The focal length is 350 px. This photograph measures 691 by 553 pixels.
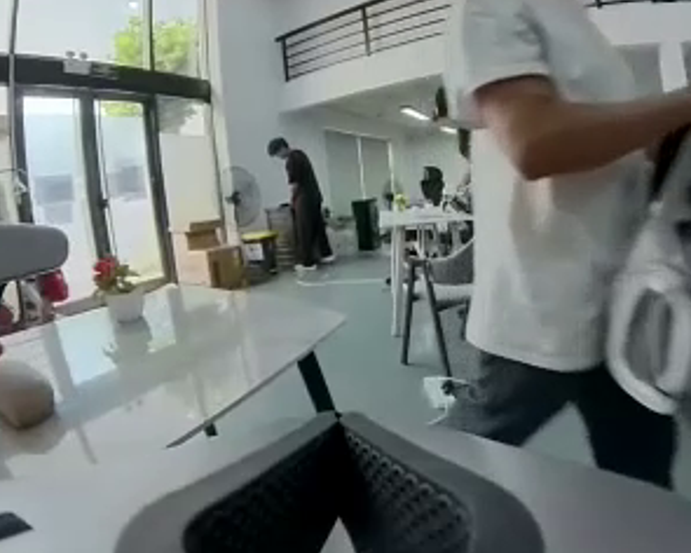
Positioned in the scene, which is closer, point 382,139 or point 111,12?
point 111,12

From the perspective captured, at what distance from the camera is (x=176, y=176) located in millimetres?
3995

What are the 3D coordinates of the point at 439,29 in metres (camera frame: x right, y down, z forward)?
(1.165, -3.019, 3.677)

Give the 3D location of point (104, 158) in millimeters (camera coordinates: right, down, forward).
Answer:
(-2609, -1232, 3252)

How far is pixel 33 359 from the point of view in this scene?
537mm

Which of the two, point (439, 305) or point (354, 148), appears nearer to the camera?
point (439, 305)

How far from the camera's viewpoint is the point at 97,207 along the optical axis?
10.655ft

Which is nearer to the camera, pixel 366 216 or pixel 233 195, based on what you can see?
pixel 233 195

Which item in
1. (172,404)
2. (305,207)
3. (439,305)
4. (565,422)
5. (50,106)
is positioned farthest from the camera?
(305,207)

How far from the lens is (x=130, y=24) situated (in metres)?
3.148

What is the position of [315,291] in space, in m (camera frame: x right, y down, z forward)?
(-0.301, 0.154, 3.494)

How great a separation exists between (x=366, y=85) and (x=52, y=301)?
4.334 meters

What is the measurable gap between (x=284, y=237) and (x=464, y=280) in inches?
133.43

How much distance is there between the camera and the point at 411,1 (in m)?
3.699

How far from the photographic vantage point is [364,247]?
6.032 metres

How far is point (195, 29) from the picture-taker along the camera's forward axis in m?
3.916

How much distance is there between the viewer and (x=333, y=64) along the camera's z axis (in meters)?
4.471

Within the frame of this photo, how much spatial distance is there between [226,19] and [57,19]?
221.8cm

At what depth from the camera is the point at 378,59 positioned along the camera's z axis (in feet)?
13.552

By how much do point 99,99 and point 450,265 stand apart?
397.3 cm

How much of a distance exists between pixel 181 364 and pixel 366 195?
6.212m

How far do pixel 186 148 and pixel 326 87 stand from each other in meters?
2.123

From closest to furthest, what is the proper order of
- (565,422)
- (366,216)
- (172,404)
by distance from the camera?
(172,404), (565,422), (366,216)
